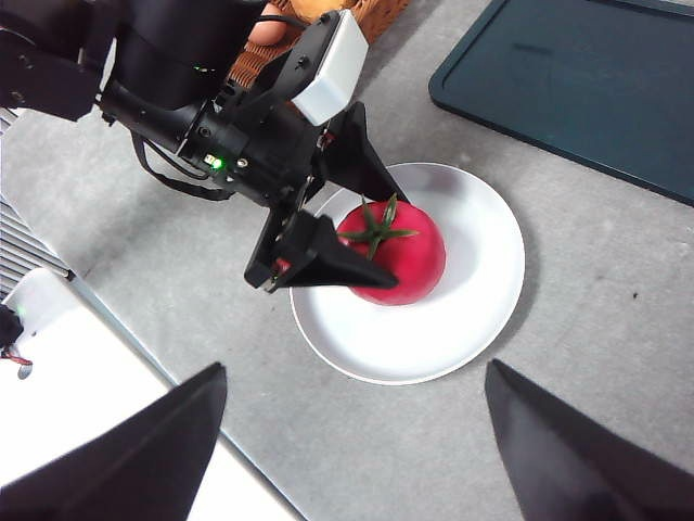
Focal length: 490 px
Seen in this image, does the gripper lie right or left of the tomato at [394, 230]?
left
Which sideways move, left or right, lines the gripper up with the plate at [415, 342]?
right
